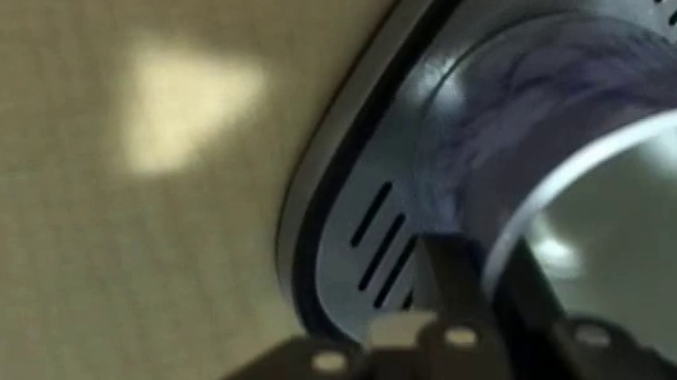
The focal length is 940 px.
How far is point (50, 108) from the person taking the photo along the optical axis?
0.731 ft

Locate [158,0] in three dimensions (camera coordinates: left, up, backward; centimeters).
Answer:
(4.3, 4.5, -22.2)

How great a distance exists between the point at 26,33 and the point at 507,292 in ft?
0.419

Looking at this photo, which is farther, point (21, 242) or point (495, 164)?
point (21, 242)

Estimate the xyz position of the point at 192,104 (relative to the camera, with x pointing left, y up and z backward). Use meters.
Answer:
(0.037, 0.022, -0.235)

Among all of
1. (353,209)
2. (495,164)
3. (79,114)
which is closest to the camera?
(495,164)

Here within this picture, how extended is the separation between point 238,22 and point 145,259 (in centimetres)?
6.8

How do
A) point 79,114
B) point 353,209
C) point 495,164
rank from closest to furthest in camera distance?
point 495,164, point 79,114, point 353,209

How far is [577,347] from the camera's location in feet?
0.417

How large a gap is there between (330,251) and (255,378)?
133mm

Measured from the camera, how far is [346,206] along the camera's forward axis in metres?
0.246

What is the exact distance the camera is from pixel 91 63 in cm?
22.2

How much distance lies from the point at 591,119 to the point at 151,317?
0.459 ft

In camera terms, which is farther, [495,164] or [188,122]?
[188,122]

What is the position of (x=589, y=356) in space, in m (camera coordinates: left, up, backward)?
(-0.033, -0.022, -0.125)

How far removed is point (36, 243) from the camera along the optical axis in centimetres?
23.5

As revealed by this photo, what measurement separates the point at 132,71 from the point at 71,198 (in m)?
0.037

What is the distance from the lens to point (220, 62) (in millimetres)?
234

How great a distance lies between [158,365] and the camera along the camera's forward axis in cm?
26.3

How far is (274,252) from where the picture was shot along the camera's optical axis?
26.2 cm

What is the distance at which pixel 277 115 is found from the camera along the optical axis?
0.245 m

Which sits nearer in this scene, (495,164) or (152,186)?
(495,164)
